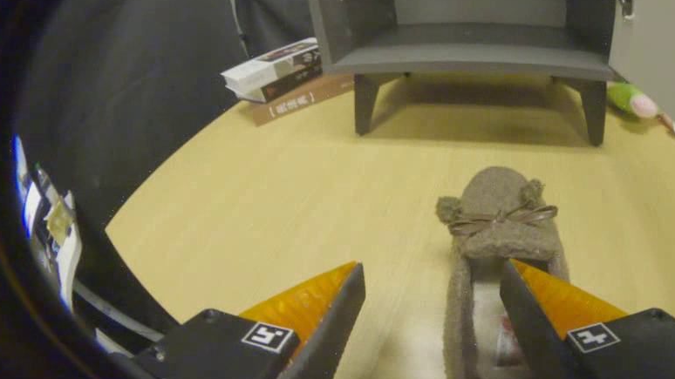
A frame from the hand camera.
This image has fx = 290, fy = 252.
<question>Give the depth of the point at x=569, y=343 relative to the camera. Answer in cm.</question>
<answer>Roughly 5.4cm from the viewpoint.</answer>
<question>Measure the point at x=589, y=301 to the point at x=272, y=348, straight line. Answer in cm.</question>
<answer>It's about 11.9cm.</answer>
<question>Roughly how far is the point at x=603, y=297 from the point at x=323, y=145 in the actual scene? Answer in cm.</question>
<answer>They're about 42.0cm apart.</answer>
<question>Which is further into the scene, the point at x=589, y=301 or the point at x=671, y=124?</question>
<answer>The point at x=671, y=124 lies farther out.</answer>
